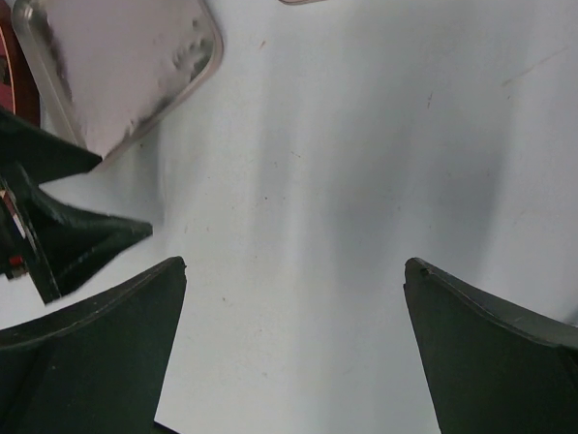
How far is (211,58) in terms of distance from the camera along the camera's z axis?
0.28 meters

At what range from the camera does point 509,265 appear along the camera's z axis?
204mm

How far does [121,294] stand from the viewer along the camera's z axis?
0.10 meters

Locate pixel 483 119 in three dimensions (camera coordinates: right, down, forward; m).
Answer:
(0.106, -0.053, 0.203)

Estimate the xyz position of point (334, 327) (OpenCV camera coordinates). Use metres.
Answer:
(0.031, 0.075, 0.254)

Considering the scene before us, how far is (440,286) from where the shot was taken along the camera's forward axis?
11.2cm

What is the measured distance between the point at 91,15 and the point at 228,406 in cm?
34.8

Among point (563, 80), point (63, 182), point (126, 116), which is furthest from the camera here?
point (63, 182)

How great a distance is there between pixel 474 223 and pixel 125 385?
18.9 cm

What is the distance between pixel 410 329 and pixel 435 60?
0.16 metres

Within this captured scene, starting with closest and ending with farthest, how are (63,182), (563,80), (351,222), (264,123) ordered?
(563,80) < (351,222) < (264,123) < (63,182)

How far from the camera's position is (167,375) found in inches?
12.96

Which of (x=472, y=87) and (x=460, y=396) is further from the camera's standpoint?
(x=472, y=87)

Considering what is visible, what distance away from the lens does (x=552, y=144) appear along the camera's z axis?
0.625 feet

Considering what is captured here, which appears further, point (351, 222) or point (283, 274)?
point (283, 274)

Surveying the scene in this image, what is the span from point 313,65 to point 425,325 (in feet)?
0.59

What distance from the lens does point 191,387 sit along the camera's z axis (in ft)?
1.04

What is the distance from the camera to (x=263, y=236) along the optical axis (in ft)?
0.89

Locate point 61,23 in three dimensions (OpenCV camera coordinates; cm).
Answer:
(-20.6, -17.5, 34.5)

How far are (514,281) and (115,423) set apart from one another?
0.20 m

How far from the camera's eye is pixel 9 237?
0.23 metres

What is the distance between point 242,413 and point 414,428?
0.436 feet

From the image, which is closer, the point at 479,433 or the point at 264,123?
the point at 479,433
